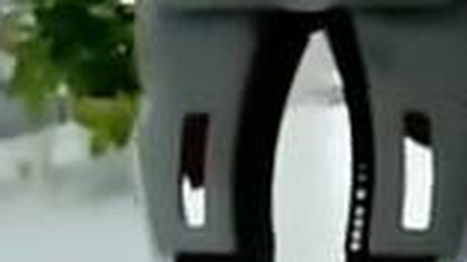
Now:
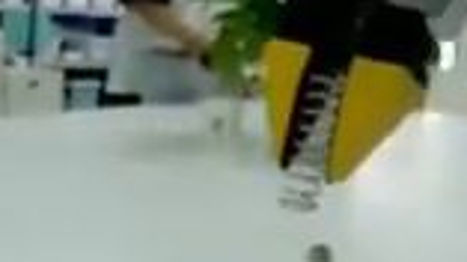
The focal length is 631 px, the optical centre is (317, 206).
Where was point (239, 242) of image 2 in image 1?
out of view
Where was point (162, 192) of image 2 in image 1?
out of view
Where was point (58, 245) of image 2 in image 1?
out of view
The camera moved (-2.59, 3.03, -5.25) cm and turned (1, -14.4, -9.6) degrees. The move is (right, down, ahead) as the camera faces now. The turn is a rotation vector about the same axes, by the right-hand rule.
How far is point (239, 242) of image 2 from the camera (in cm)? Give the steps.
In image 1: out of view, so can't triangulate
Depth by eye ≈ 52.8 cm
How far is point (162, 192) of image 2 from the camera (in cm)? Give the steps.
In image 1: out of view, so can't triangulate
Depth by eye ≈ 68.3 cm
